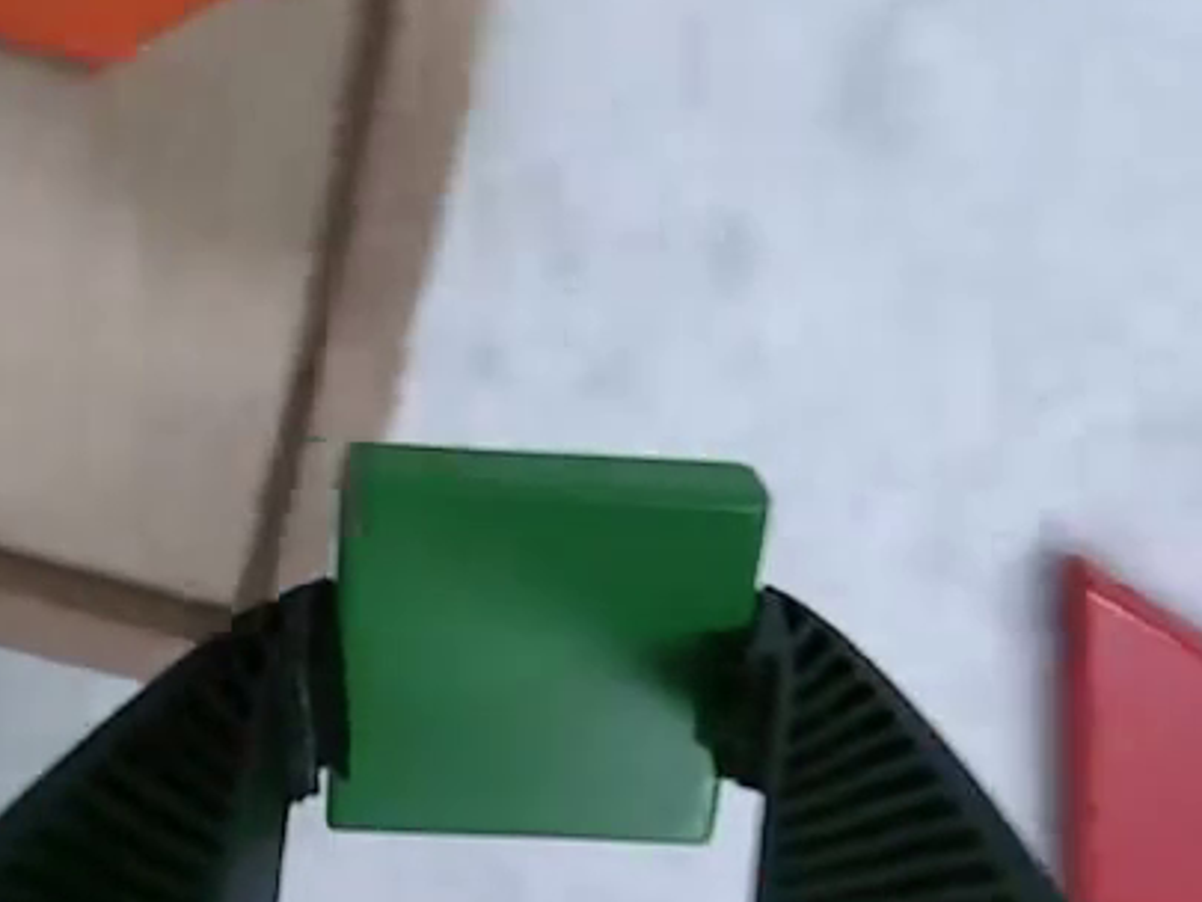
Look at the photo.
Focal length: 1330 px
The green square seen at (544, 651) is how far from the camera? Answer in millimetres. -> 121
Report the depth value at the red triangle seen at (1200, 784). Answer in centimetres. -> 19
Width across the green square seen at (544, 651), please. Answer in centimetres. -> 3
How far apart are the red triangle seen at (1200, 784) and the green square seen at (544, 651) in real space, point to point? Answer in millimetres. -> 116
